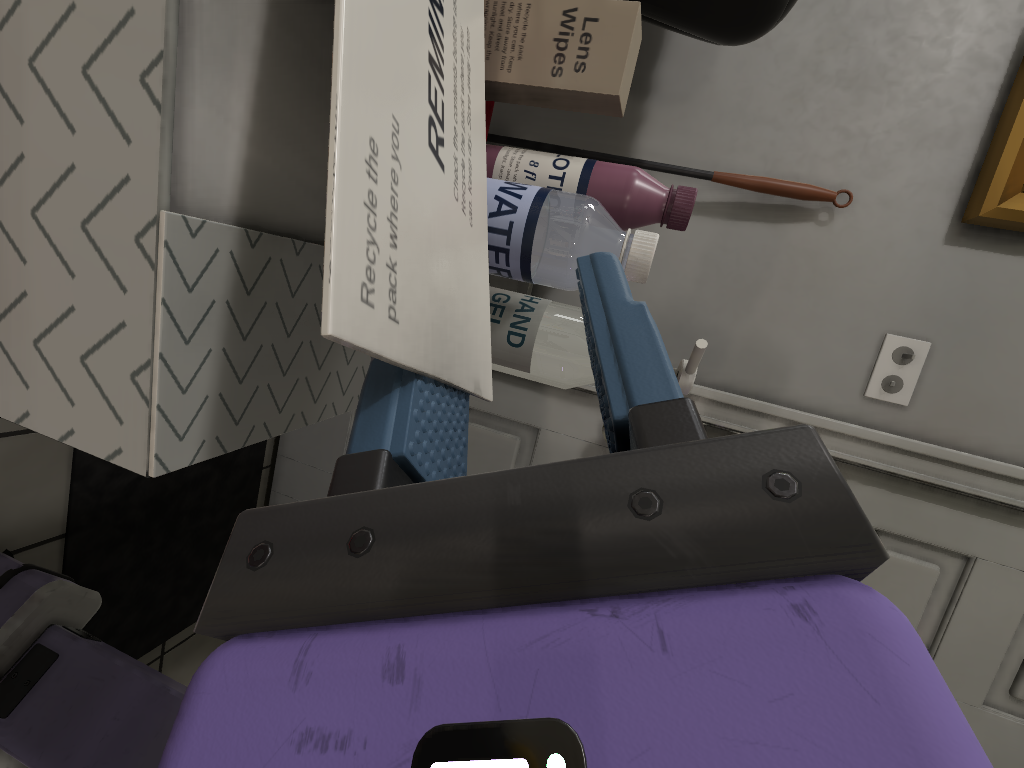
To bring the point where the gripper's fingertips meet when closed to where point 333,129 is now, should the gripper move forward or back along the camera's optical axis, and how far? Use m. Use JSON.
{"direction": "back", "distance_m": 0.060}

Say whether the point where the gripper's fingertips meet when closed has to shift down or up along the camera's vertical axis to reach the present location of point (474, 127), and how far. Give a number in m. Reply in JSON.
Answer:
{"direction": "up", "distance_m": 0.076}

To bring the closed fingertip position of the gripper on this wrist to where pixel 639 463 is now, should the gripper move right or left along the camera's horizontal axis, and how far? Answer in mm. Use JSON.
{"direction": "right", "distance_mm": 18}

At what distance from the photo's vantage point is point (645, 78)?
0.903 m

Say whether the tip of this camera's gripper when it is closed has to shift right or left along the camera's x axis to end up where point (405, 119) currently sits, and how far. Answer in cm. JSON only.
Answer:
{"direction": "left", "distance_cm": 2.5}

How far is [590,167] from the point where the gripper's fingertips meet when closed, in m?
0.289

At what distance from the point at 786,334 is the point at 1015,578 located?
2.031 ft

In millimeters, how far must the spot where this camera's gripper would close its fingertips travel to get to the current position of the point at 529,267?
184

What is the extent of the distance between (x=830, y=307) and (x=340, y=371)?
98.0cm

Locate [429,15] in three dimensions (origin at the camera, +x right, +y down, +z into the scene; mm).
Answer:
(-22, -98, 117)

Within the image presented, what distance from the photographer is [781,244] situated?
86.6 cm

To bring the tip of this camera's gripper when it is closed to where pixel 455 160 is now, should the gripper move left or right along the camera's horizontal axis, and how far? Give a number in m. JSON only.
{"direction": "left", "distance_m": 0.018}

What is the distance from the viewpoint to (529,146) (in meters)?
0.887

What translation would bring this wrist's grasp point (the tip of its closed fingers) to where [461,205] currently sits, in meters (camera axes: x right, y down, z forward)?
(-0.017, -0.038, 0.007)

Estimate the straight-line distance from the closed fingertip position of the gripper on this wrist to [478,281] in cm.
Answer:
3.1

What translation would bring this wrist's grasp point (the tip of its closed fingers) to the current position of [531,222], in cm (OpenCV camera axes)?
(1.2, -8.9, 15.8)

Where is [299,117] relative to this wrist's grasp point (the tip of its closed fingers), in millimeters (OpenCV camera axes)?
(-66, -63, 2)

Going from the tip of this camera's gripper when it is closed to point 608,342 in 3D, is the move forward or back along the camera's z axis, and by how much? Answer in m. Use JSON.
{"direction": "back", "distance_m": 0.039}

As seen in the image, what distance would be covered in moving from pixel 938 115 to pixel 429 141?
3.675 feet

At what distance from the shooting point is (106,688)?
0.567 metres
